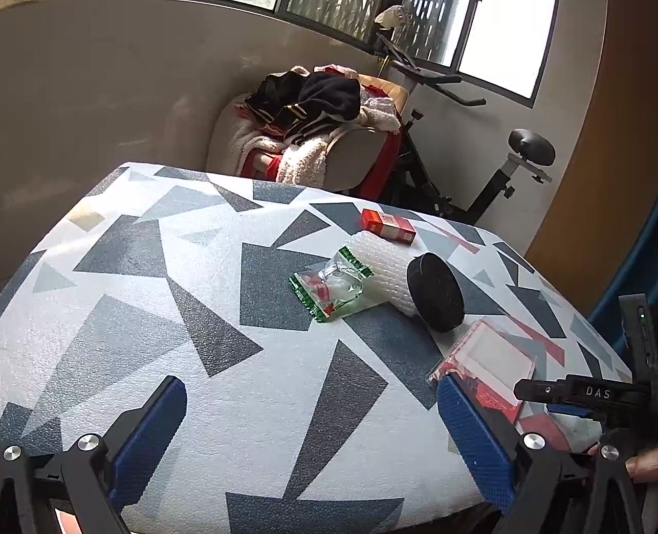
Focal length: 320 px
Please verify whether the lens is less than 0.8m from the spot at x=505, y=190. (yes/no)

no

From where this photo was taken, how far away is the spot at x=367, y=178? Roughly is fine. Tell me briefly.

The camera is 1.15m from the spot at x=367, y=178.

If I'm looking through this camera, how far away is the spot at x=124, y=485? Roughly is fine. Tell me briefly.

Maybe 0.05m.

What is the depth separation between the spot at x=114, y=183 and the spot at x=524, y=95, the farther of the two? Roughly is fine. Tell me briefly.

About 0.77m.

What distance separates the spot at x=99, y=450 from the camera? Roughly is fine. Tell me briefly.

0.06m, roughly.

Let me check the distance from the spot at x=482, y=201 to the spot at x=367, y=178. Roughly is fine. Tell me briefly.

roughly 0.48m

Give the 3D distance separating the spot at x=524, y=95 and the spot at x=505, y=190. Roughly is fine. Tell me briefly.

That's roughly 0.66m.

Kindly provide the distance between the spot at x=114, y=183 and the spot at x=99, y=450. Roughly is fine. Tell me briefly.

I'd say 0.51m.

